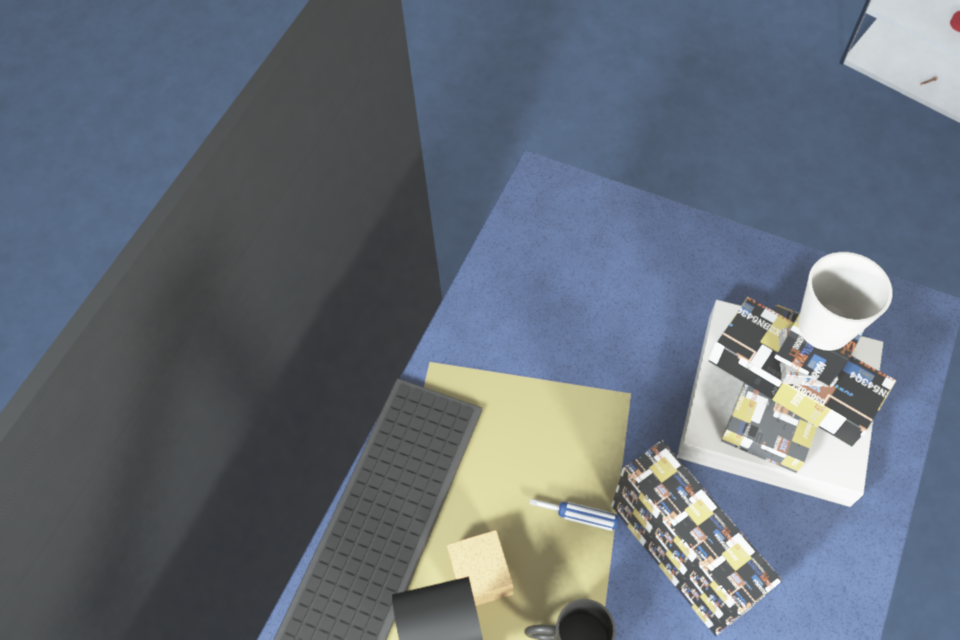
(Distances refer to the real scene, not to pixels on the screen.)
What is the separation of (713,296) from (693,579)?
45.2 cm

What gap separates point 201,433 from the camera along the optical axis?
1.27 m

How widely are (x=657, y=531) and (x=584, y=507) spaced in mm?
124

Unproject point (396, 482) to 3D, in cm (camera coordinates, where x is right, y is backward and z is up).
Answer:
(-11.1, -123.8, -21.7)

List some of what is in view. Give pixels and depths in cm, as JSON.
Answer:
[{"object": "keyboard", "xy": [382, 518], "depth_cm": 121.8}, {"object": "screwdriver", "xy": [582, 514], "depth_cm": 120.5}]

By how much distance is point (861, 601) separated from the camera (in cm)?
116.3

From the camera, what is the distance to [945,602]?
1938 mm

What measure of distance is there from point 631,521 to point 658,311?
0.33m

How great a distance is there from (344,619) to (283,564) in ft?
2.21

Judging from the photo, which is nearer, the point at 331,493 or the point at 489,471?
the point at 489,471

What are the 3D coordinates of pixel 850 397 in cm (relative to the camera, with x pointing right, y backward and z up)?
(45.4, -113.6, -9.5)

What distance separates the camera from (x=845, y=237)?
2372mm

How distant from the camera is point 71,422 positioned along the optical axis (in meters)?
0.99

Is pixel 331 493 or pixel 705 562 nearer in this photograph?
pixel 705 562

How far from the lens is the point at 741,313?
119.6cm

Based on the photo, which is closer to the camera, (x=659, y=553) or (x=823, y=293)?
(x=823, y=293)

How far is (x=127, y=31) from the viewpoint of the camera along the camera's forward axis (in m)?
2.80

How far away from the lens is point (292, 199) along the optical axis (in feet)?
4.18
